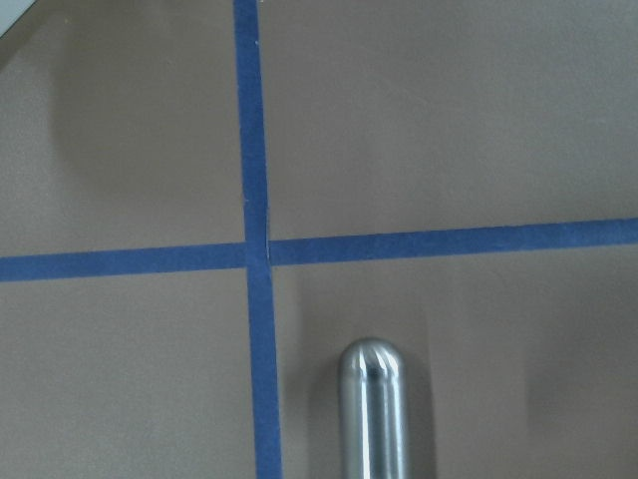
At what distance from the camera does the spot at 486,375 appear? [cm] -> 17.6 cm
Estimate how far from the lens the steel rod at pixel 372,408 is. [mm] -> 166 mm
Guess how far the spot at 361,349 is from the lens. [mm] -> 170 mm
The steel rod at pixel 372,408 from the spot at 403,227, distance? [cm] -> 6.8 cm
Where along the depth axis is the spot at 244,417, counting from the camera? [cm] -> 17.8 cm
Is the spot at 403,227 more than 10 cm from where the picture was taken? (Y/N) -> Y
